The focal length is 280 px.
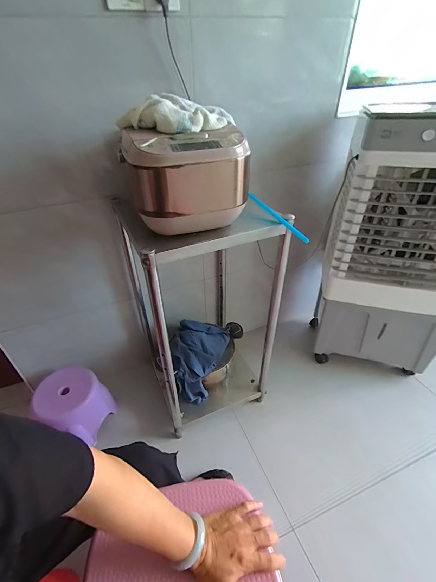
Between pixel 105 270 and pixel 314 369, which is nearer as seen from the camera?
pixel 105 270

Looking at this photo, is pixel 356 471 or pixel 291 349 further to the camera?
pixel 291 349

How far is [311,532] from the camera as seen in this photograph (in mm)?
854

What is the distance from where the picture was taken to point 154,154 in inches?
20.70

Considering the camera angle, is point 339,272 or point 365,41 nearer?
point 339,272

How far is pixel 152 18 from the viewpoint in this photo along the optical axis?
29.37 inches

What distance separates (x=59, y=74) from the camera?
829 mm

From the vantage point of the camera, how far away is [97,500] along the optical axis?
32.2 cm

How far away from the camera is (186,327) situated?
116.3 centimetres

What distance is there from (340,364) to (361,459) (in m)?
0.410

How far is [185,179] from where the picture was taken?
0.554 meters

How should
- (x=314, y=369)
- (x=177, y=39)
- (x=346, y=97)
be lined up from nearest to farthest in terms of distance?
(x=177, y=39)
(x=346, y=97)
(x=314, y=369)

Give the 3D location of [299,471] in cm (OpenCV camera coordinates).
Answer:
(28.6, 64.2, 100.3)

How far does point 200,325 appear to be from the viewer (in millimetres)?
1199

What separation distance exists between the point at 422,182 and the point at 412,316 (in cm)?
48.2

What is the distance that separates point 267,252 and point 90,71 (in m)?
0.858

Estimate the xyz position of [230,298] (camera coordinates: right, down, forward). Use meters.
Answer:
(0.062, 0.041, 1.460)

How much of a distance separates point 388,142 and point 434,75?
1377mm

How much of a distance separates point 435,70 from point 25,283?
7.722 ft

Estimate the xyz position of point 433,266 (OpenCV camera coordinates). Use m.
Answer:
(0.716, -0.079, 0.975)

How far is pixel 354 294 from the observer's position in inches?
43.41

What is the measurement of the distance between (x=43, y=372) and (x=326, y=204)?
142.9 cm

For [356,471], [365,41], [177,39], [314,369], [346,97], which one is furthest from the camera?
[365,41]
